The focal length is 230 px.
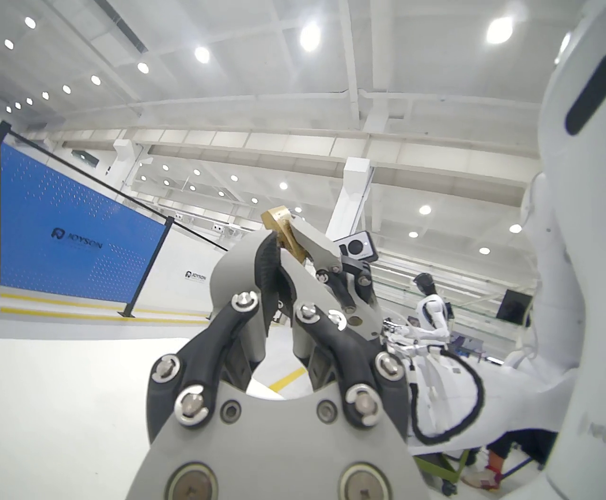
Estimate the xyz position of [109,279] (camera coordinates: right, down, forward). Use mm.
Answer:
(-1665, 253, 2070)

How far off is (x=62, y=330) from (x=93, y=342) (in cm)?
155.1

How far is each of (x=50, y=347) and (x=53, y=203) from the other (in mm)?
1817

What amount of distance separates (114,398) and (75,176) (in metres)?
2.038

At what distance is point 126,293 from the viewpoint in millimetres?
2254

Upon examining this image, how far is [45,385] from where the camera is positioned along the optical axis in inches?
11.83

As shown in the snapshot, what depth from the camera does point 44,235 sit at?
155.5 centimetres

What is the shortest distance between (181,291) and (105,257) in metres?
1.078

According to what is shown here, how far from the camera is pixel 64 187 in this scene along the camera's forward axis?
1.595 meters

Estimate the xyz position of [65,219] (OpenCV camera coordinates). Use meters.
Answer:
(-1.709, -0.254, 1.654)

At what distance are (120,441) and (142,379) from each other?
165 mm

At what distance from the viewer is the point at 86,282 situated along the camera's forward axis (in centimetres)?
190.0

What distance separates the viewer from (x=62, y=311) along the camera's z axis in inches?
67.28

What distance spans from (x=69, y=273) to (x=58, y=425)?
6.998 ft

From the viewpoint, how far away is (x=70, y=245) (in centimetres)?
172.9

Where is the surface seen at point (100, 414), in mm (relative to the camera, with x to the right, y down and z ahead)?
(-268, 233, 301)

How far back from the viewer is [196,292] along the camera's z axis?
3.182 m

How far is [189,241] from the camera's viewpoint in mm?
2815
